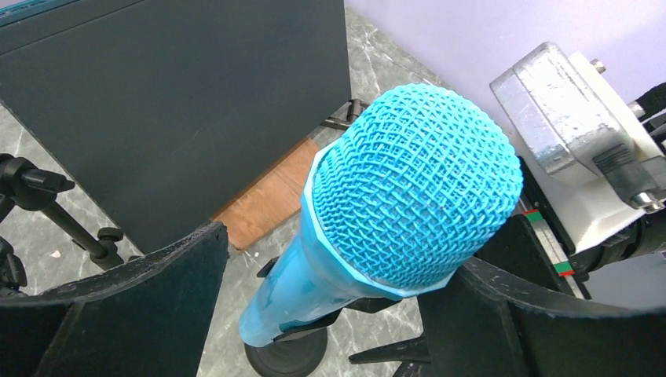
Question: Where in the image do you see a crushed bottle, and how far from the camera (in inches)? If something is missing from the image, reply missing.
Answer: missing

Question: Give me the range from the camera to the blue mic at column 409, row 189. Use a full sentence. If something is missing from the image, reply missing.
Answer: The blue mic at column 409, row 189 has a depth from the camera of 2.8 inches.

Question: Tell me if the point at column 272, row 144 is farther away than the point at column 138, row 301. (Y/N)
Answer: Y

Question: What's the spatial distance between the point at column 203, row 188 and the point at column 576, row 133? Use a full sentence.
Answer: From the point at column 203, row 188 to the point at column 576, row 133 it is 16.9 inches.

